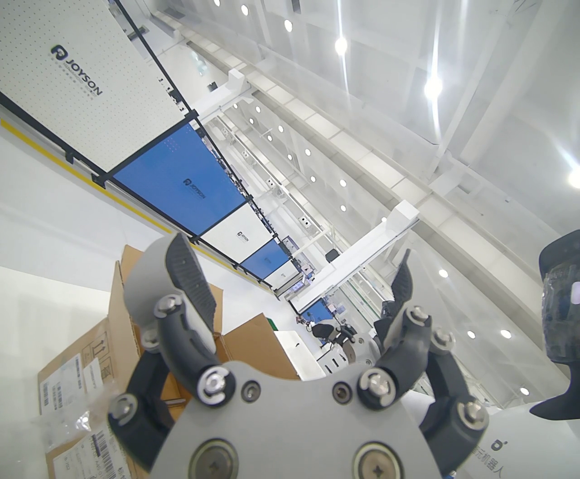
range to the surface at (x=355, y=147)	5.893 m
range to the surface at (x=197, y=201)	2.708 m
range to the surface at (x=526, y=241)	4.019 m
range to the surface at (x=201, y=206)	2.798 m
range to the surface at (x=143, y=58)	1.549 m
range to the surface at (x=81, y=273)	1.213 m
